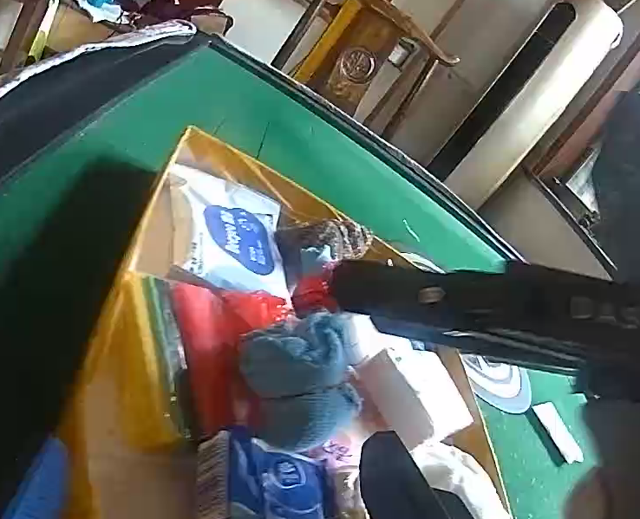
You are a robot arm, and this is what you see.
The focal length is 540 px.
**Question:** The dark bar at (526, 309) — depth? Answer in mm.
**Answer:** 131

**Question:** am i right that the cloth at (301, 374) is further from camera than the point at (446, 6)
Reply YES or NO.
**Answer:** NO.

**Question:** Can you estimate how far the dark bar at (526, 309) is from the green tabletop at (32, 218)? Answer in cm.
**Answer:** 23.2

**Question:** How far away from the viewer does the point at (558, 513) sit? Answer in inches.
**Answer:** 15.2

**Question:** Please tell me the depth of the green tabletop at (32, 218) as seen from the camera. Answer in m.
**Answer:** 0.245

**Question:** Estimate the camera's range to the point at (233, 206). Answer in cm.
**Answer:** 34.5

